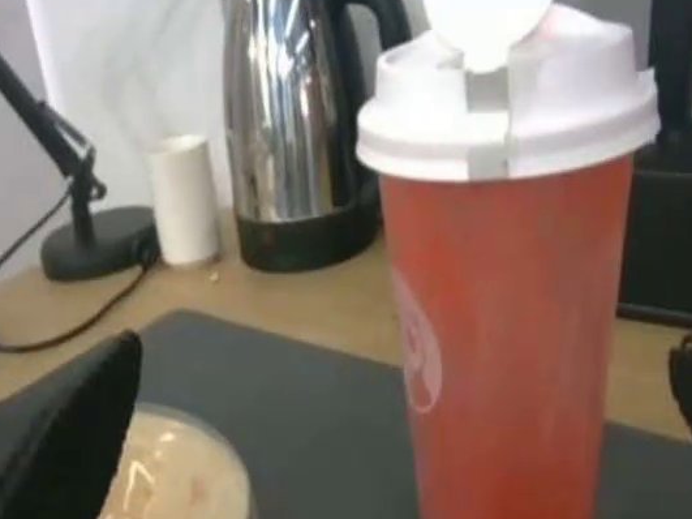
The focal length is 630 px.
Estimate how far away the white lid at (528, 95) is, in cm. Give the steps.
Real size ~ 7.6 cm
Opposite edges: (360, 131), (638, 72)
Apparent size = sqrt((638 - 360)**2 + (131 - 72)**2) = 284 px
Depth = focal length * real size / apparent size = 630 * 7.6 / 284 = 16.9 cm
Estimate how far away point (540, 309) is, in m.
0.177
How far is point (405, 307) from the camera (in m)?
0.201
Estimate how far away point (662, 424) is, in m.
0.387
